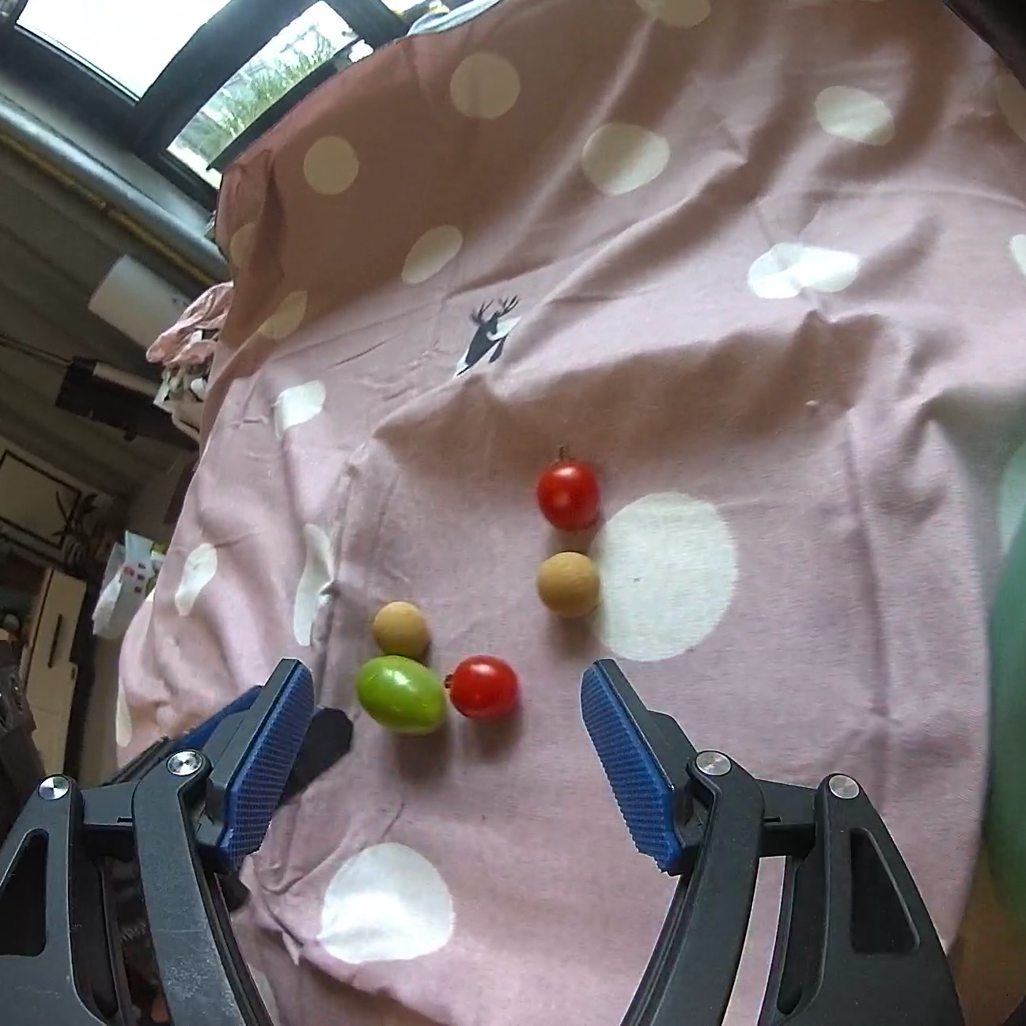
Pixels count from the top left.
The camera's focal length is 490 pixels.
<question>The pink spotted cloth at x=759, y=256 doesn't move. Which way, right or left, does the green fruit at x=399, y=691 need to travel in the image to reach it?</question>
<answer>right</answer>
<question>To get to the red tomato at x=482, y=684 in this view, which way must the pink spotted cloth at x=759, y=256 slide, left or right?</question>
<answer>left</answer>
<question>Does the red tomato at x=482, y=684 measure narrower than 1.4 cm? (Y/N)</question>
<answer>N</answer>
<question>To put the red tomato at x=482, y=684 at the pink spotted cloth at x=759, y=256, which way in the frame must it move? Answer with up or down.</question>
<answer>up</answer>
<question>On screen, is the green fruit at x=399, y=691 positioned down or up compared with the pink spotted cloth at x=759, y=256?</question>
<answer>down</answer>
